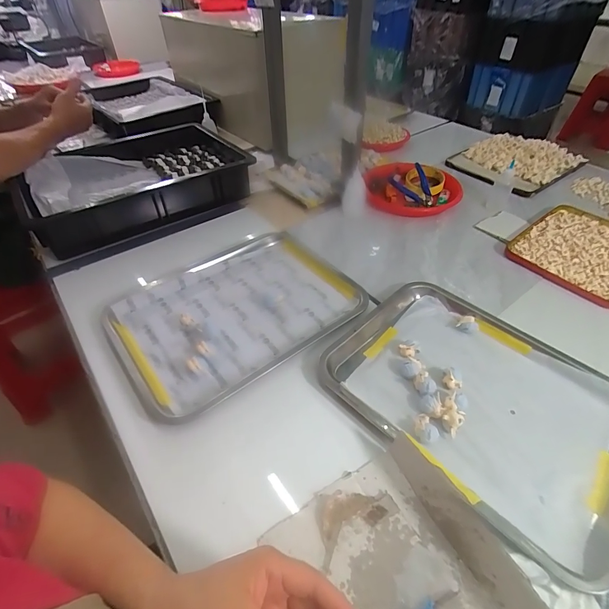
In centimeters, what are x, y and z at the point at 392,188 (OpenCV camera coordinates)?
(20.3, -26.7, 82.3)

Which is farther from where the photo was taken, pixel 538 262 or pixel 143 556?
pixel 538 262

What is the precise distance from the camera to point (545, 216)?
746 millimetres

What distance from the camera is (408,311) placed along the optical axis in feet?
1.828

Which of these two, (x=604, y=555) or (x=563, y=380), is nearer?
(x=604, y=555)

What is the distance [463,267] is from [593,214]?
1.226 feet

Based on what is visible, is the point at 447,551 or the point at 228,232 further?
the point at 228,232

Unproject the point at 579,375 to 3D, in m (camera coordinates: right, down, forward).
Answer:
(0.363, 0.094, 0.472)

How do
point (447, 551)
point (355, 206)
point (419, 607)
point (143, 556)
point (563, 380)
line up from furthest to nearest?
1. point (355, 206)
2. point (563, 380)
3. point (447, 551)
4. point (419, 607)
5. point (143, 556)

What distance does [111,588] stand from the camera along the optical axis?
0.811 feet

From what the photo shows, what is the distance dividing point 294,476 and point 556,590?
25.4 cm

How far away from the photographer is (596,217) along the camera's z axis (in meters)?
0.754

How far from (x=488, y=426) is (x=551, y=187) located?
712 millimetres

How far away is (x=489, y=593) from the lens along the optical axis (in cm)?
31.1

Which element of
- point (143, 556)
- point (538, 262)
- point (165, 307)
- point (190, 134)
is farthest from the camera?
point (190, 134)

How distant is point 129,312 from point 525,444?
1.875ft

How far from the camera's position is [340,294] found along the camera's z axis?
0.583 meters

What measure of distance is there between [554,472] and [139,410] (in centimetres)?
48.7

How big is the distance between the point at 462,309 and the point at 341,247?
0.246 meters

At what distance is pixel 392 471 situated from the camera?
0.389 meters

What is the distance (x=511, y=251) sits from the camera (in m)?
0.665

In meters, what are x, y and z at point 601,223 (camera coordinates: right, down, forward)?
(0.615, -0.169, 0.738)

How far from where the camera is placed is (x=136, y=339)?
20.59 inches
